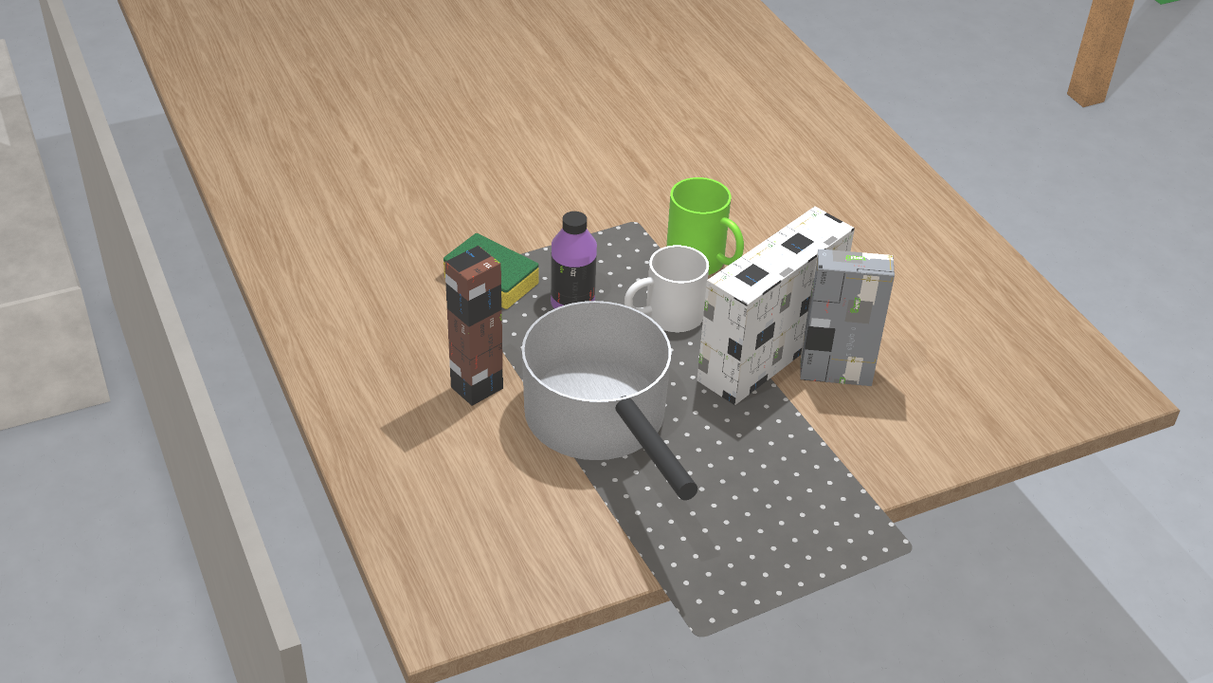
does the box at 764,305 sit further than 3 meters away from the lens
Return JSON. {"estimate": false}
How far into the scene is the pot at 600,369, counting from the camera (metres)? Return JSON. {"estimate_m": 1.83}
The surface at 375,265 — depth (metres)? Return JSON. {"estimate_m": 1.97}
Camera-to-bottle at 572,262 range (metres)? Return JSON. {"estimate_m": 1.85}
